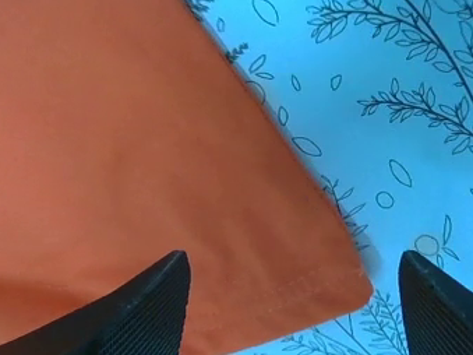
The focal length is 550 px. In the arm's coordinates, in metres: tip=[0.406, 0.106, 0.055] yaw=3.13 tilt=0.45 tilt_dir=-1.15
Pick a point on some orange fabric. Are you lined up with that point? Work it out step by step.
Orange fabric: at (56, 132)
Going straight down, the gripper lands at: (320, 188)
Error right in the picture ≈ -0.099 m
Error up in the picture ≈ 0.013 m
Picture right, in the arm's axes = (cos(yaw), sin(yaw)) = (cos(3.13), sin(3.13)) = (-1.000, 0.012)
Picture up, in the arm's axes = (-sin(yaw), cos(yaw)) = (-0.012, -1.000)
Move = error right × picture right + error up × picture up = -0.099 × (-1.000, 0.012) + 0.013 × (-0.012, -1.000) = (0.099, -0.014) m
Goal = tip + move = (0.406, 0.106) + (0.099, -0.014) = (0.505, 0.092) m
Length of the move = √(0.099² + (-0.014)²) = 0.100 m
Lined up (within 0.02 m)? 0.100 ≥ 0.02, so no
